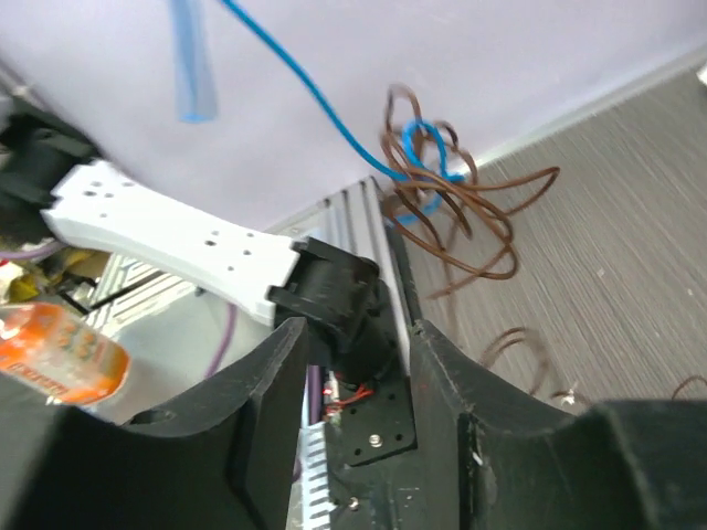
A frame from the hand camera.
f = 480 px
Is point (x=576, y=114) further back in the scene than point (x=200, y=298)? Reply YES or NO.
NO.
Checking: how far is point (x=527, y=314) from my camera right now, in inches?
About 16.8 inches.
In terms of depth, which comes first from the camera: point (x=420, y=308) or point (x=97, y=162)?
point (x=97, y=162)
